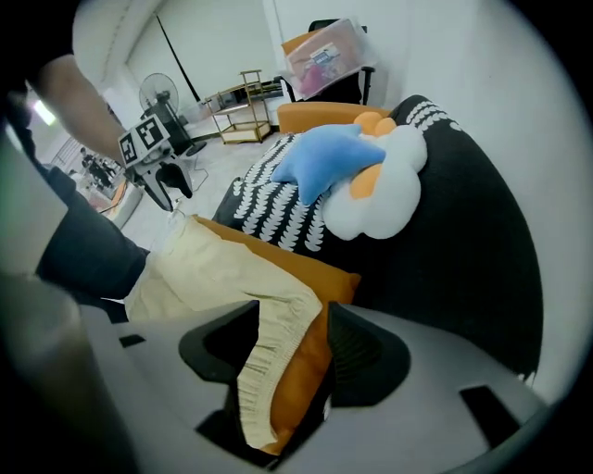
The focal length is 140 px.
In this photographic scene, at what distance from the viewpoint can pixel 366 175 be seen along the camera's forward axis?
311 mm

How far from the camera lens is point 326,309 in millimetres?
213

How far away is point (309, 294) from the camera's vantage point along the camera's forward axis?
209 millimetres

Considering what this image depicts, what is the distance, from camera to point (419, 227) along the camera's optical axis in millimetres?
185

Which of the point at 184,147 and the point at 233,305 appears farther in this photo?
the point at 184,147

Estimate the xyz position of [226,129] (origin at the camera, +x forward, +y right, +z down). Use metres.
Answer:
(1.631, -0.991, -1.520)

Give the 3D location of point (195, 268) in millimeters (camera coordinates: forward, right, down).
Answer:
(224, -183, 64)

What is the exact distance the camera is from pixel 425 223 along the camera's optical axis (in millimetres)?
173

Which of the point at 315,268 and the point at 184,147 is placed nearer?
the point at 315,268

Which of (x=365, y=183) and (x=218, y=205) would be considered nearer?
(x=365, y=183)

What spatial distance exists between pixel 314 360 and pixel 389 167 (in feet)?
1.219

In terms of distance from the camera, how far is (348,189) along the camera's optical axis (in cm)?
35.8

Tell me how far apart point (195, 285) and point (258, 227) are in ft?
0.771

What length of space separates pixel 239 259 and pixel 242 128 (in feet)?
6.835

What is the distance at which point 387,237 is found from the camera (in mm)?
239

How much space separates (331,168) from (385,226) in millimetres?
195

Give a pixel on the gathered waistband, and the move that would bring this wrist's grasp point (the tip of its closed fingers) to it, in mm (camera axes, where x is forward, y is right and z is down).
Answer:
(270, 356), offset (54, -29, 120)

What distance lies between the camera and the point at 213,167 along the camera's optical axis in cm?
144.2
